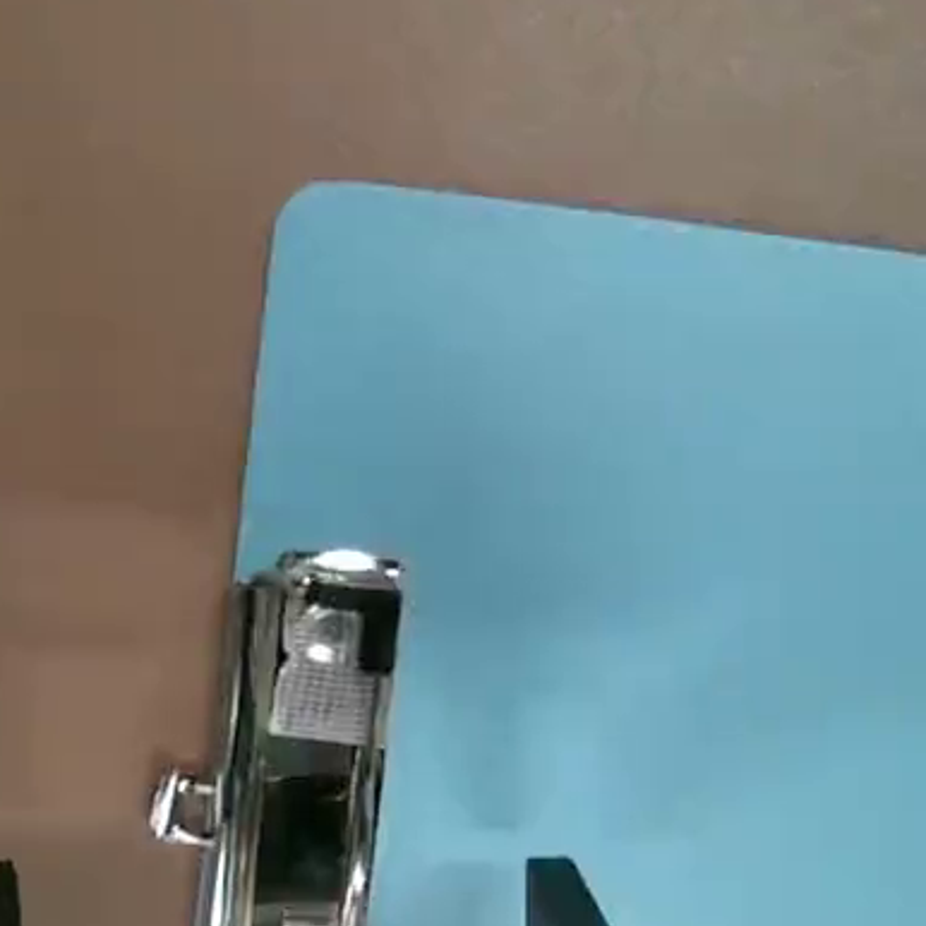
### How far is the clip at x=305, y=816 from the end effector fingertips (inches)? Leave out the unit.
0.4

